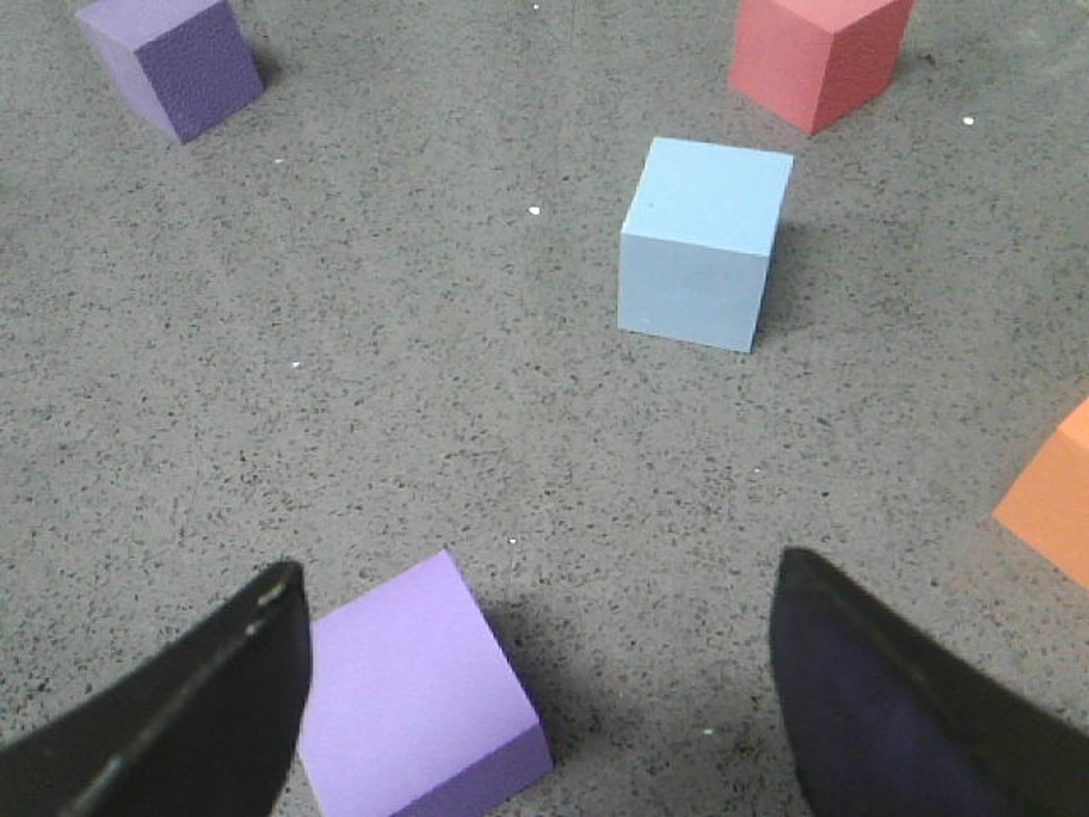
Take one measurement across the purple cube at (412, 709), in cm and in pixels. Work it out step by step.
Physical size ≈ 6.1 cm
Opposite edges: (305, 767), (506, 659)
Apparent size = √((506 - 305)² + (767 - 659)²) = 228 px
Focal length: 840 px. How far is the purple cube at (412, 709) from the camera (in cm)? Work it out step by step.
Distance from the camera = focal length × physical size / apparent size = 840 × 6.1 / 228 = 22.5 cm
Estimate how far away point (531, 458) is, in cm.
34.7
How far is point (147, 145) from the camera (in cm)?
48.3
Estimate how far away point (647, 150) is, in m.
0.452
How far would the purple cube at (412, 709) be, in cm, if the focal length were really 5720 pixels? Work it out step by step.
Distance from the camera = focal length × physical size / apparent size = 5720 × 6.1 / 228 = 153.0 cm
